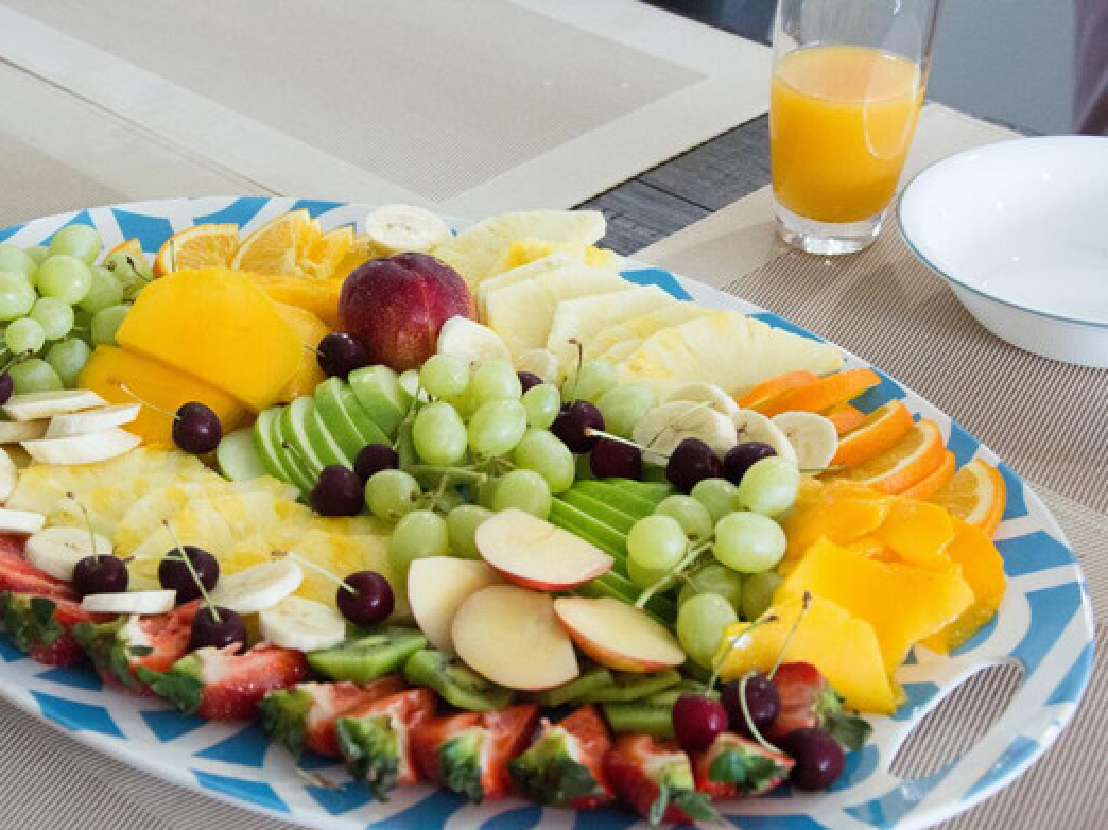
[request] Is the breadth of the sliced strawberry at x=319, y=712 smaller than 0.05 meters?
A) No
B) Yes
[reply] B)
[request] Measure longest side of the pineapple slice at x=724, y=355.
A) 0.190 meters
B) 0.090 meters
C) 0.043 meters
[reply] B)
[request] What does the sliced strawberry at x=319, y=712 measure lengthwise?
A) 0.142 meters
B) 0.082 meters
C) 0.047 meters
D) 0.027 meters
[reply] C)
